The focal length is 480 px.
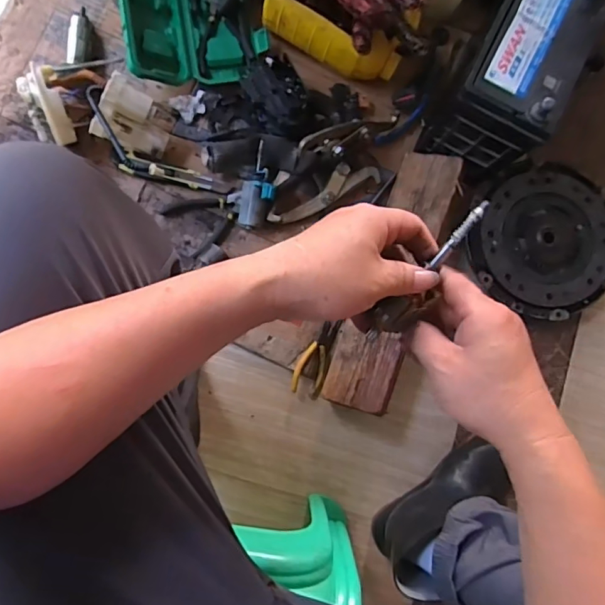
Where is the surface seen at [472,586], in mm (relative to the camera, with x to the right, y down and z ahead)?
(187, 314, 551)

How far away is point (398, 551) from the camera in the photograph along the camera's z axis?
2.054ft

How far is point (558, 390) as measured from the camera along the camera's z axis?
0.801 m

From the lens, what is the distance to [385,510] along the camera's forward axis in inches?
28.17

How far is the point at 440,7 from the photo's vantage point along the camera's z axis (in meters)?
0.779

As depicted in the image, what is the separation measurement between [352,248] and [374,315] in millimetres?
82

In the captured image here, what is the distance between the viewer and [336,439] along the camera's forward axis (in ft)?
2.423

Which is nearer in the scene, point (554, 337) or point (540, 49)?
point (540, 49)

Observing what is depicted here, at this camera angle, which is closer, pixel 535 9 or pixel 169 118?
pixel 535 9

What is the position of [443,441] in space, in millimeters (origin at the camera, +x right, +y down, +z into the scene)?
(214, 213, 756)

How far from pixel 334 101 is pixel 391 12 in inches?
5.60

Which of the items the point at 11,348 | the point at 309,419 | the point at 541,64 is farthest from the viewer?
the point at 309,419

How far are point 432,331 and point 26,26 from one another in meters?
0.811

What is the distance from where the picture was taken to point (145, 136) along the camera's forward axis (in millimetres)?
699

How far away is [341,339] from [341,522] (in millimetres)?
268

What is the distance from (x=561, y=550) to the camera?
289 millimetres

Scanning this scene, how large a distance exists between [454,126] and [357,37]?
0.617 ft

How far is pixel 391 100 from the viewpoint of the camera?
2.598 feet

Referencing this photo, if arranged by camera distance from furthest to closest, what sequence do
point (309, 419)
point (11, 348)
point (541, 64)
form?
1. point (309, 419)
2. point (541, 64)
3. point (11, 348)

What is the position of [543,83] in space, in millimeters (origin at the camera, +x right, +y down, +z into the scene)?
(303, -276, 622)

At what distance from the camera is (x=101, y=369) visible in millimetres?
262

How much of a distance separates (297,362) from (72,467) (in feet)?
1.500
